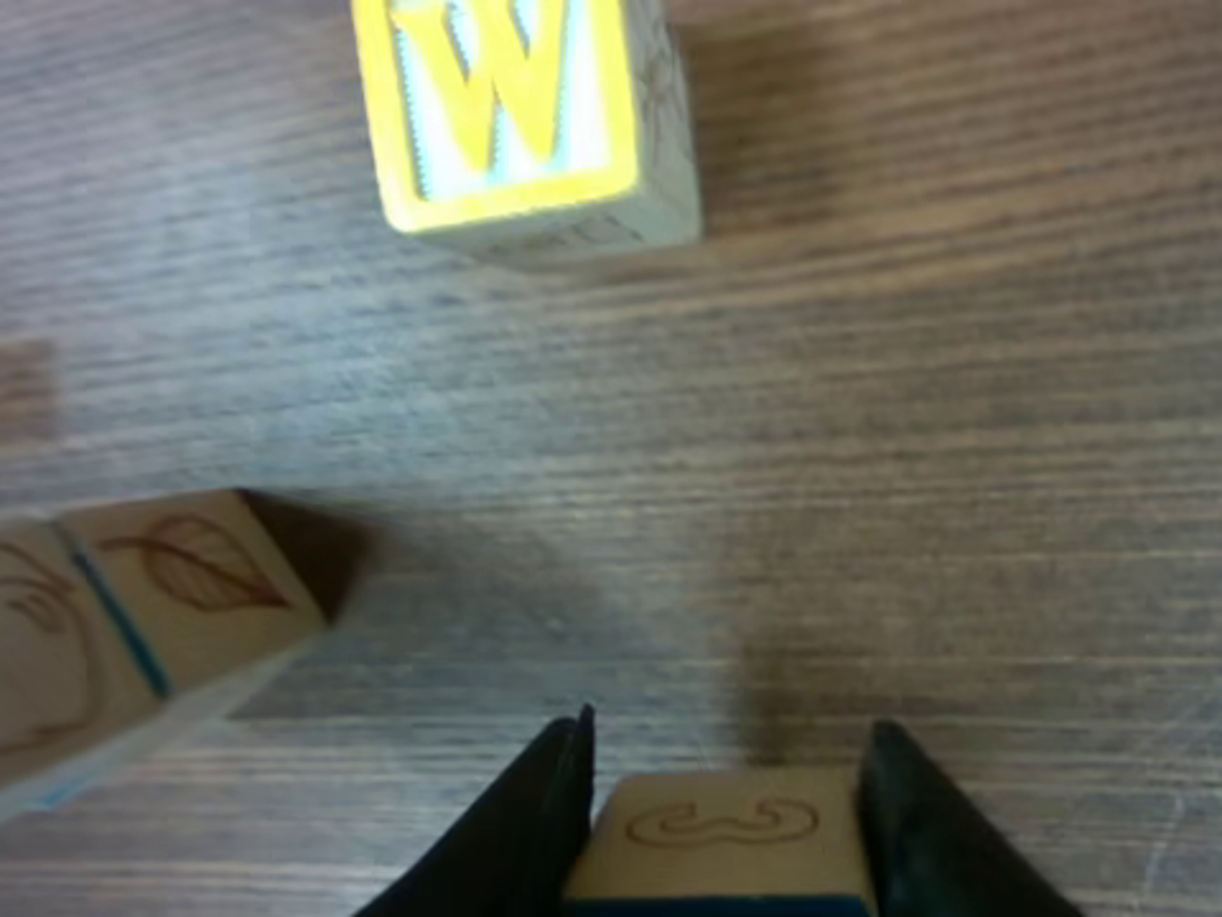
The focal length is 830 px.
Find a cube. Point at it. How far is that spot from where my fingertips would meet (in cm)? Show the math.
Where the fingertips would meet: at (728, 761), depth ≈ 9.5 cm
Cube: at (734, 844), depth ≈ 8.1 cm
Ahead = object depth - fingertip depth = 8.1 - 9.5 = -1.4 cm
Right of the fingertips ≈ 0.1 cm
Down from the fingertips ≈ 0.3 cm
Straight-line distance = √(ahead² + right² + down²) = √((-1.4)² + 0.1² + 0.3²) = 1.4 cm
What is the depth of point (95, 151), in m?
0.133
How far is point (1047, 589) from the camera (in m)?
0.110
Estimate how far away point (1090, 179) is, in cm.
10.5
